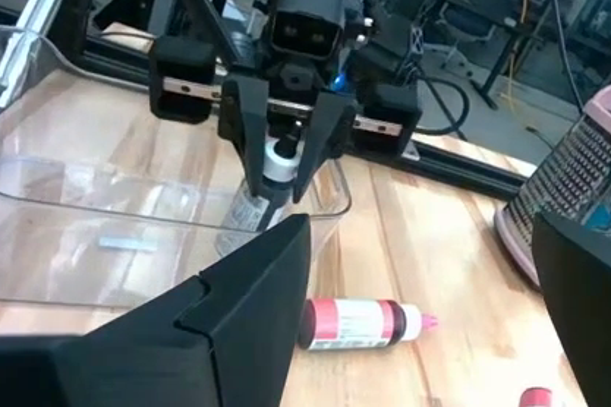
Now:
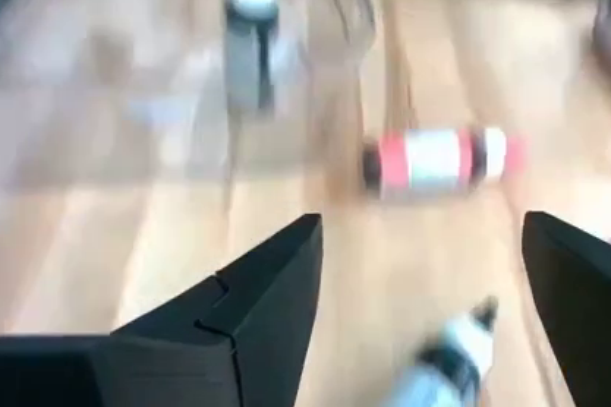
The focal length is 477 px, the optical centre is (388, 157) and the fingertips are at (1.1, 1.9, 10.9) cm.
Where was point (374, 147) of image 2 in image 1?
[309, 301]
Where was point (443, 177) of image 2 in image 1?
[367, 336]
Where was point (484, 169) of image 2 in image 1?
[402, 333]
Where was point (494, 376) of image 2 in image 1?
out of view
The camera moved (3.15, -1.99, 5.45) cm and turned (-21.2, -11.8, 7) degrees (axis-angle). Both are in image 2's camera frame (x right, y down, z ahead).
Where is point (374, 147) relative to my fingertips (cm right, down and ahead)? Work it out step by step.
In image 1: (309, 301)
Lens distortion: small
Corrected for the turn = (309, 301) rotated by (21.2, 11.8, -7) degrees = (417, 122)
Shift in x = 417 - 374 = 43 px
Pixels from centre = 417 - 388 = 29 px
Depth = (focal length * move right - pixels from centre * move ahead) / shift = (477 * 3.15 - 29 * 5.45) / 43 = (1502.55 - 158.05) / 43 = 1344.5 / 43 = 31.3 cm
Right of the camera = (x - centre x) * depth / focal length = (374 - 388) * 31.3 / 477 = -0.9 cm
Down from the camera = (y - centre y) * depth / focal length = (147 - 157) * 31.3 / 477 = -0.7 cm
From the fingertips = (right, down, depth) - fingertips = (-0.9, -0.7, 31.3) - (1.1, 1.9, 10.9) = (-2.0, -2.6, 20.4) cm
Would closing now pinch that exact spot? no
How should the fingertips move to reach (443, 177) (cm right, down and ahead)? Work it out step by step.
In image 1: (367, 336)
Lens distortion: small
Corrected for the turn = (367, 336) rotated by (21.2, 11.8, -7) degrees = (475, 148)
Shift in x = 475 - 443 = 32 px
Pixels from centre = 475 - 388 = 87 px
Depth = (focal length * move right - pixels from centre * move ahead) / shift = (477 * 3.15 - 87 * 5.45) / 32 = (1502.55 - 474.15) / 32 = 1028.4 / 32 = 32.1 cm
Right of the camera = (x - centre x) * depth / focal length = (443 - 388) * 32.1 / 477 = 3.7 cm
Down from the camera = (y - centre y) * depth / focal length = (177 - 157) * 32.1 / 477 = 1.3 cm
From the fingertips = (right, down, depth) - fingertips = (3.7, 1.3, 32.1) - (1.1, 1.9, 10.9) = (2.6, -0.6, 21.2) cm
Would closing now pinch that exact spot? no
